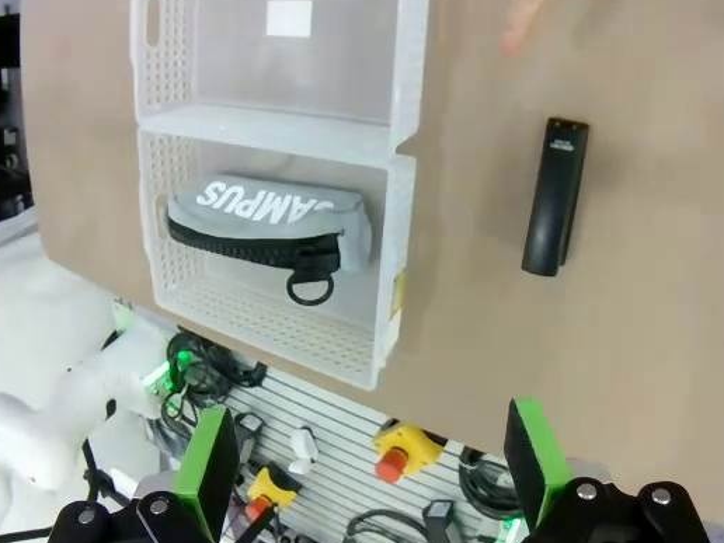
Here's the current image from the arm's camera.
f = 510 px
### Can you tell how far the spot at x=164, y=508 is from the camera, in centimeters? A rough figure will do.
In this image, the depth of the spot at x=164, y=508 is roughly 9 cm.

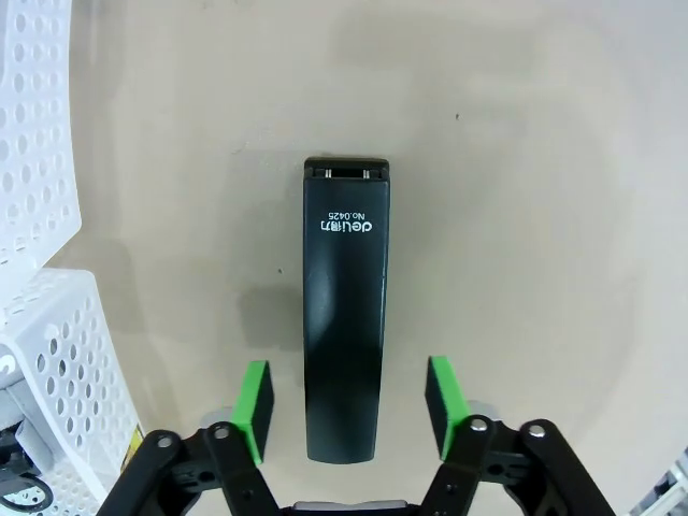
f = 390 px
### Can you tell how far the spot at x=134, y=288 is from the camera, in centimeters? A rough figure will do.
In this image, the depth of the spot at x=134, y=288 is roughly 17 cm.

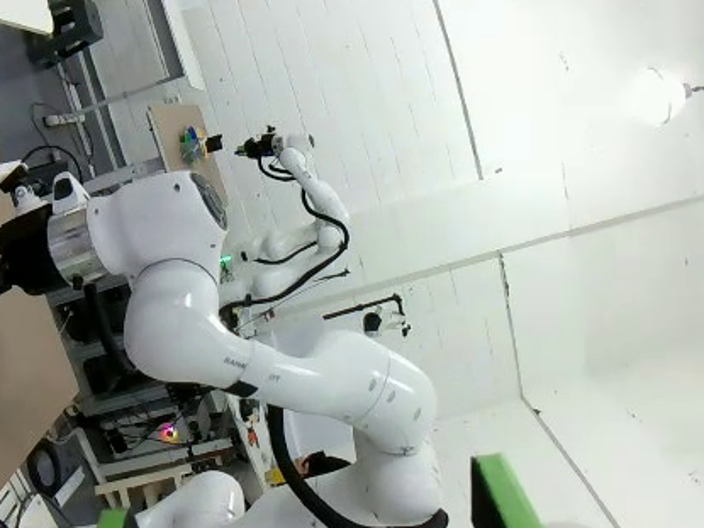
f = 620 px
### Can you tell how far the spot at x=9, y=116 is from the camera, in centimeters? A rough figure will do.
In this image, the depth of the spot at x=9, y=116 is roughly 264 cm.

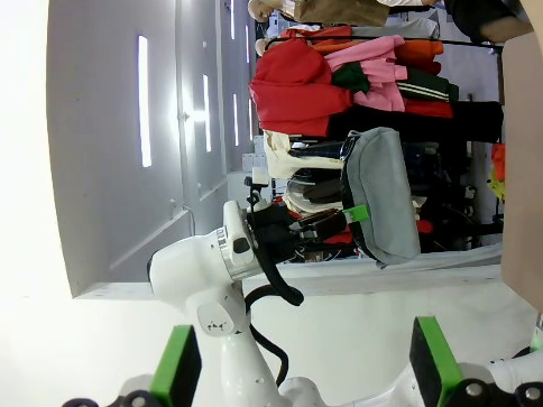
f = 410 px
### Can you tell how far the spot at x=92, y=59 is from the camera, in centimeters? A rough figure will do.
In this image, the depth of the spot at x=92, y=59 is roughly 218 cm.

